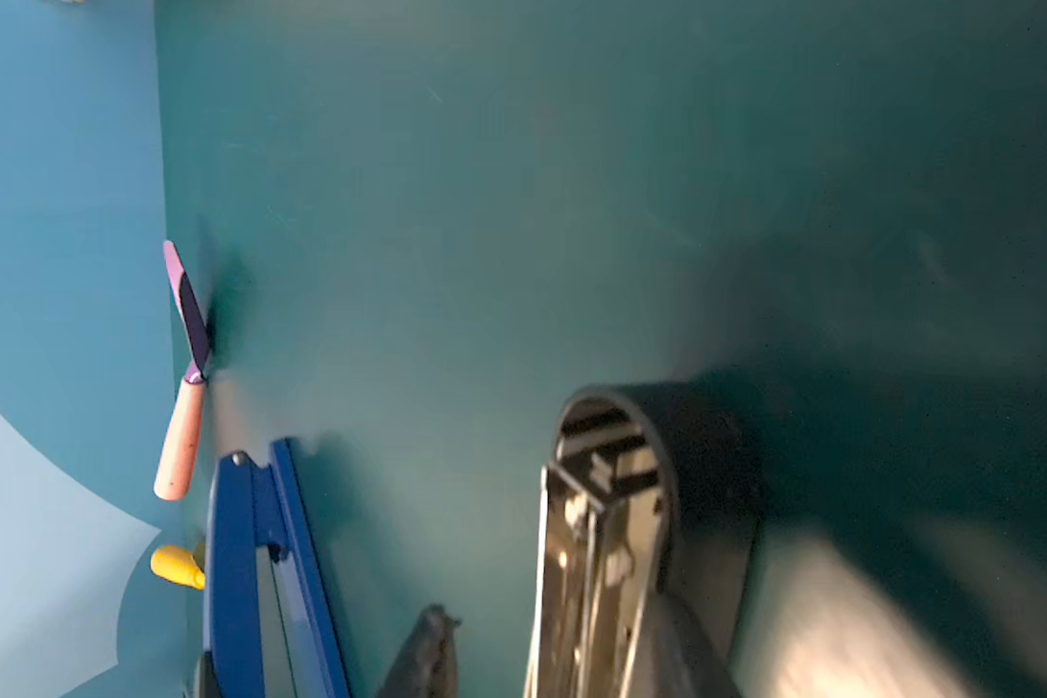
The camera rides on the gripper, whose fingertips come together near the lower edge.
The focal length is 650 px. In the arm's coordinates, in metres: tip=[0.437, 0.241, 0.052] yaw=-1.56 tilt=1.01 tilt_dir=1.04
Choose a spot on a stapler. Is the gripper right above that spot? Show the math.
Stapler: at (571, 685)
Spot straight below the gripper: (599, 603)
Error right in the image: about -0.005 m
Error up in the image: about -0.015 m
Image right, in the arm's axes = (cos(yaw), sin(yaw)) = (cos(-1.56), sin(-1.56)) = (0.011, -1.000)
Image up, in the arm's axes = (-sin(yaw), cos(yaw)) = (1.000, 0.011)
Move = error right * image right + error up * image up = -0.005 * (0.011, -1.000) + (-0.015) * (1.000, 0.011) = (-0.015, 0.005) m
New position = tip + move = (0.437, 0.241) + (-0.015, 0.005) = (0.422, 0.246) m
Length of the move = sqrt((-0.015)^2 + 0.005^2) = 0.016 m
Lined up (within 0.02 m)? 0.016 < 0.02, so yes
